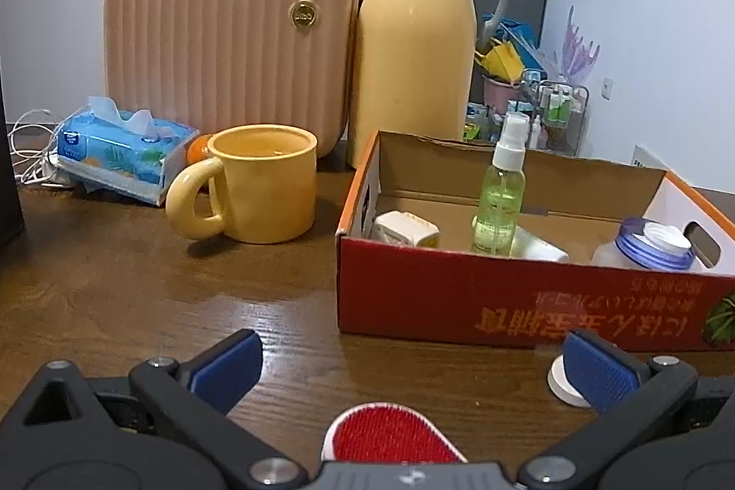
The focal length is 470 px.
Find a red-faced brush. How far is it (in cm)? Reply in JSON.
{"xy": [391, 434], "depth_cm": 19.6}
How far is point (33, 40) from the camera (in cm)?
231.3
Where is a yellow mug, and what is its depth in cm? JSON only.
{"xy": [255, 191], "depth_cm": 35.9}
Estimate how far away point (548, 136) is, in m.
2.095
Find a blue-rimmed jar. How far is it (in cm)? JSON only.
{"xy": [657, 245], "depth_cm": 32.4}
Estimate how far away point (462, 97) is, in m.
0.534
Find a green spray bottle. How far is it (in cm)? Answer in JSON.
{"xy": [502, 194], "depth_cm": 34.7}
